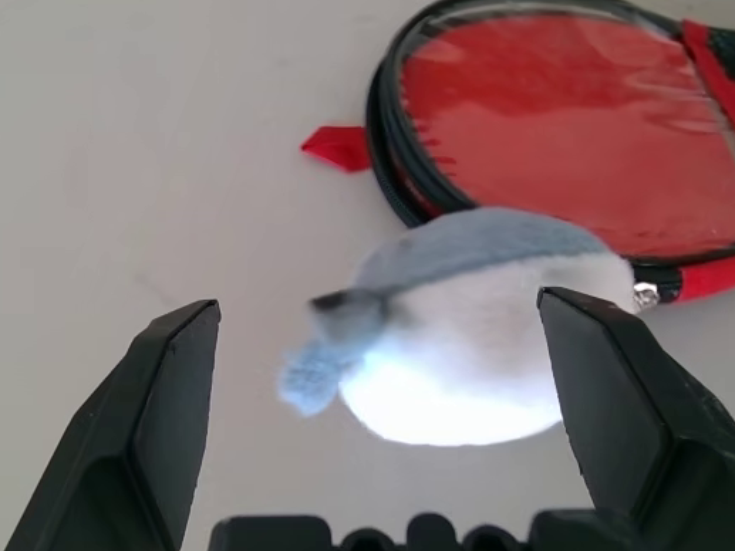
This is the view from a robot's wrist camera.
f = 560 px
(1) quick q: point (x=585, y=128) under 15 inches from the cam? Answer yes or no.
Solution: Yes.
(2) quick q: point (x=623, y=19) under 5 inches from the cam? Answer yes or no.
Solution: No.
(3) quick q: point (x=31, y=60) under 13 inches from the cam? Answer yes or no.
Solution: Yes.
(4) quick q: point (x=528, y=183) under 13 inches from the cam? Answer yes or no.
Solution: Yes.
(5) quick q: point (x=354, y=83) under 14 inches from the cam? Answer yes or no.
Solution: Yes.
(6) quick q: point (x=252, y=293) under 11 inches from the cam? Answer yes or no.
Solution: Yes.
